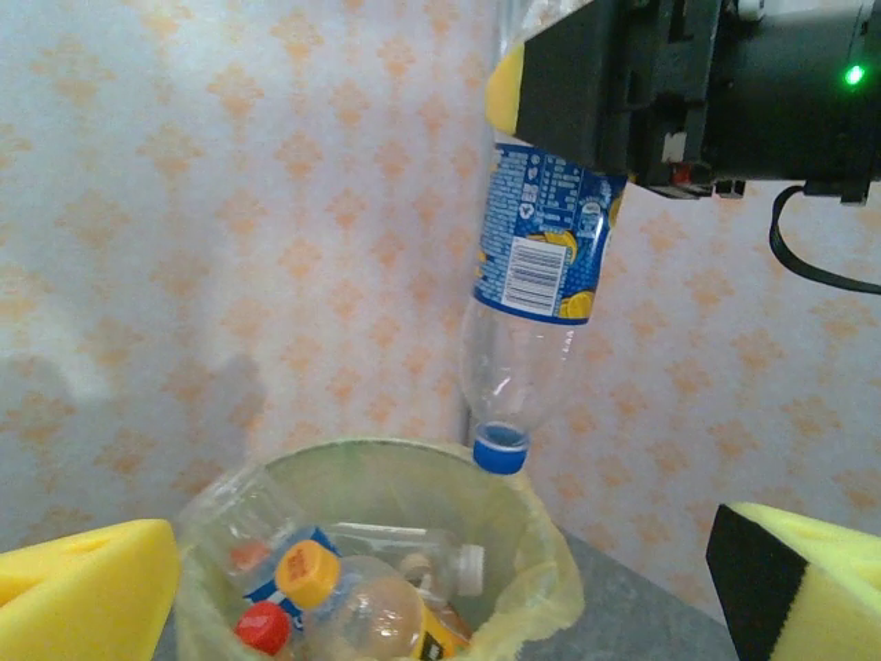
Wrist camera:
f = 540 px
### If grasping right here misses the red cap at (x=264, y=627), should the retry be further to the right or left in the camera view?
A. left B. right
A

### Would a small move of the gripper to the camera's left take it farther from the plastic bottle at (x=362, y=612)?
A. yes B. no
B

